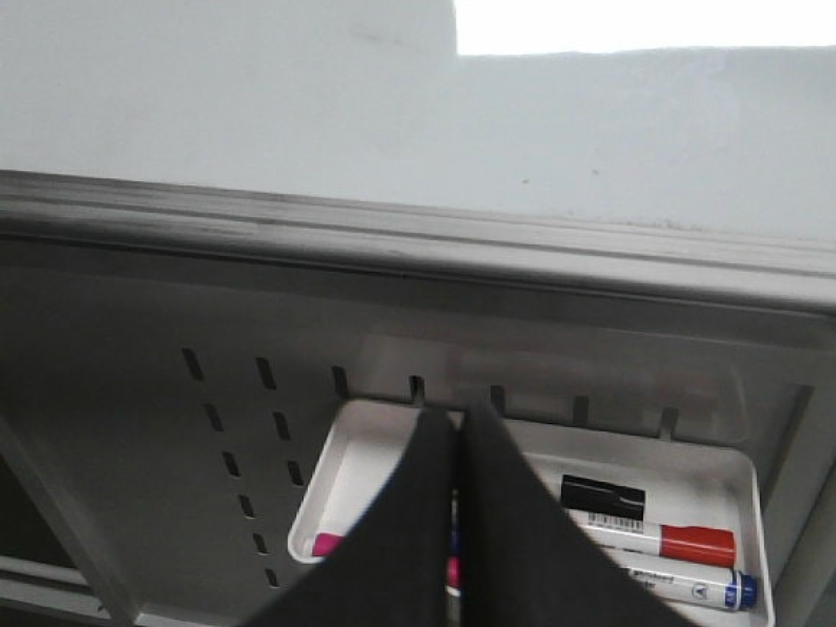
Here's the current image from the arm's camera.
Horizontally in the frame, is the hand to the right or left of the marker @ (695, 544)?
left
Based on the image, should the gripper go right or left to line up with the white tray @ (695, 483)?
right
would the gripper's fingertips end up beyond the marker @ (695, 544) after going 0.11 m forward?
nope
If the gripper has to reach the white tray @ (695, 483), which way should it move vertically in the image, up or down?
down
